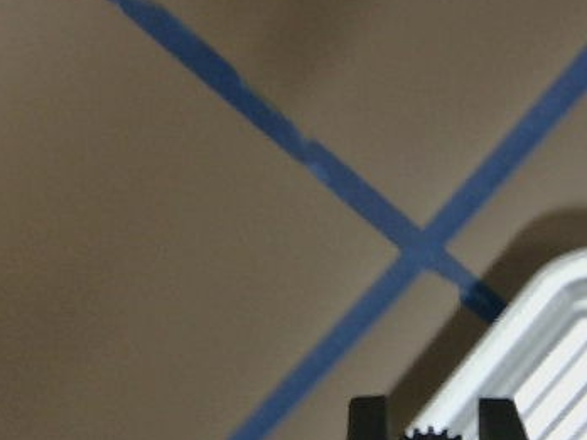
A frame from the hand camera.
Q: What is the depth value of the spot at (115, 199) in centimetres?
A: 26.5cm
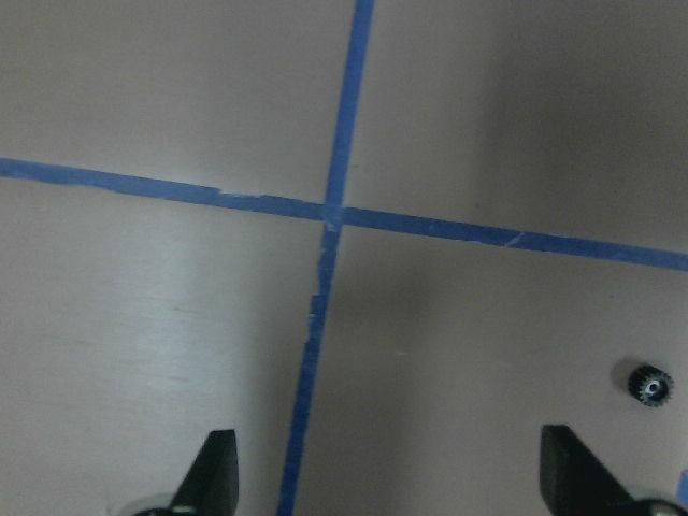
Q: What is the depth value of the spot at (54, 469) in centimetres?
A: 24.3cm
